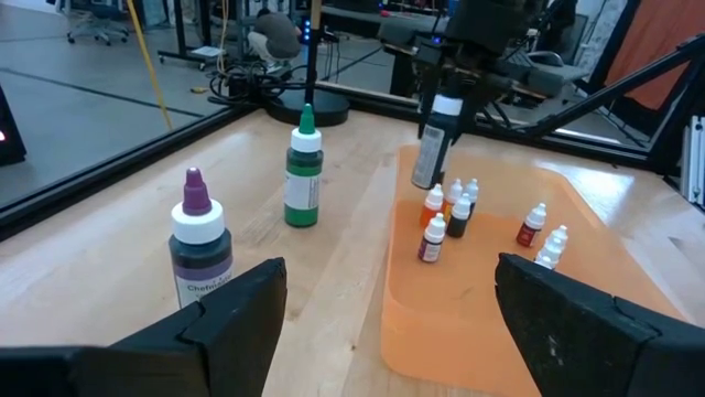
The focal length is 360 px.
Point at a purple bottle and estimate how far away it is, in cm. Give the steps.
Pixel: (201, 248)
Edges: (169, 240), (228, 231)
Span in the image = √((228 − 169)² + (240 − 231)²) = 60 px
True span ≈ 3.3 cm
Depth = focal length × true span ÷ span in the image = 360 × 3.3 ÷ 60 = 19.8 cm
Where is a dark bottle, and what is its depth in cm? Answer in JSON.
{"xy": [432, 149], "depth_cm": 36.2}
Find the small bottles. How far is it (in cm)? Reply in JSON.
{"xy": [458, 223], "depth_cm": 36.7}
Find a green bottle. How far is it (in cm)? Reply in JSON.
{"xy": [303, 171], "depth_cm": 33.0}
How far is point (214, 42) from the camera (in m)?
4.323
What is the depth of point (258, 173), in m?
0.446
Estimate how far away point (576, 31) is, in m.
4.531
